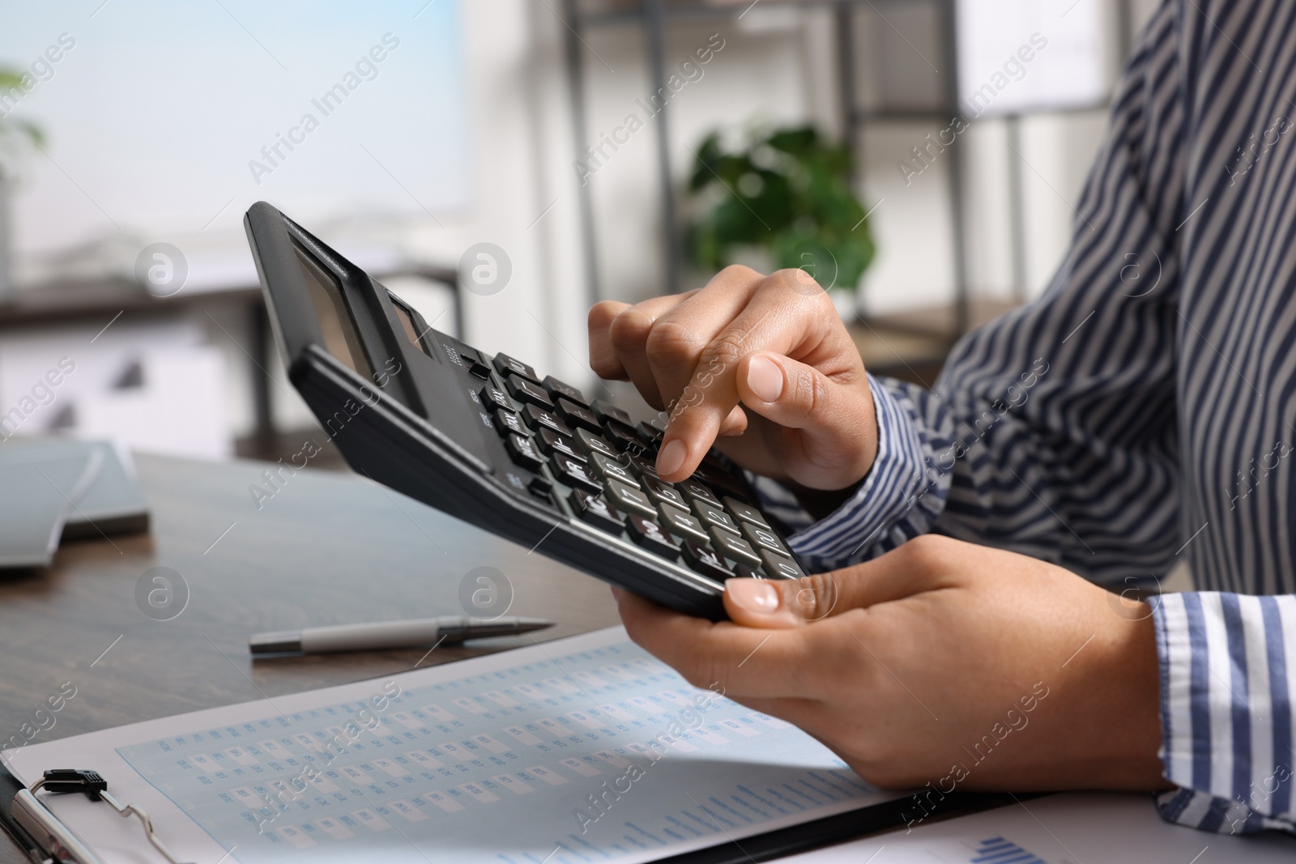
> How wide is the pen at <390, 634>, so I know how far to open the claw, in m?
Just about 0.010 m.
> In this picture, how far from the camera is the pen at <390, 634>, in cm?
The pen at <390, 634> sits about 75.9 cm away.
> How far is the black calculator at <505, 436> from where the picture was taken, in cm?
61.2 cm, roughly.
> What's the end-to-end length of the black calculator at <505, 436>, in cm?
Around 19.8 cm, longest side.
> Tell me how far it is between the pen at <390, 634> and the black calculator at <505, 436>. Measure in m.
About 0.174 m apart.
